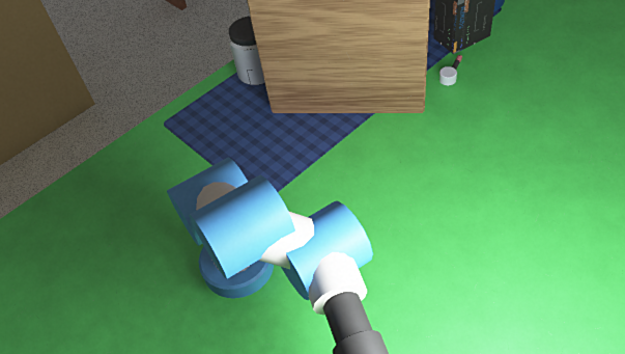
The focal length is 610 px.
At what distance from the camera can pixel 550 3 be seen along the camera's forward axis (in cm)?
127.7

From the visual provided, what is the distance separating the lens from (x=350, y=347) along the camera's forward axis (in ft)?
2.072

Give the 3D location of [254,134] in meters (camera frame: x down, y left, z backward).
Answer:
(-0.078, 0.107, -1.125)

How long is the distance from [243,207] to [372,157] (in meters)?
0.441

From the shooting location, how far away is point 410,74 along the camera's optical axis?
104.4cm

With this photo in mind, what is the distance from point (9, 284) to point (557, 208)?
2.870 feet

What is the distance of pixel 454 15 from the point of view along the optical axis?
3.738ft

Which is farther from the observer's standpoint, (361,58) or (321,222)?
(361,58)

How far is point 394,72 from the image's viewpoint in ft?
3.428

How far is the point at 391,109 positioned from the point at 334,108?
0.105m

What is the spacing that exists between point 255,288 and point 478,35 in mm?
680

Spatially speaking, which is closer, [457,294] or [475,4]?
[457,294]

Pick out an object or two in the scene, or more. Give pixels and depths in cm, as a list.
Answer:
- cylinder (448, 76): 113.9 cm

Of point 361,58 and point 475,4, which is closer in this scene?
point 361,58

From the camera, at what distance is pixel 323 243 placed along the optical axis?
0.694 meters

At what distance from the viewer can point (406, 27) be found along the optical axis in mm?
970

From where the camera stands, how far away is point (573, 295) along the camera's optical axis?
0.856m

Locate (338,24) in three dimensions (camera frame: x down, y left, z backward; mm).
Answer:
(-246, -42, -981)
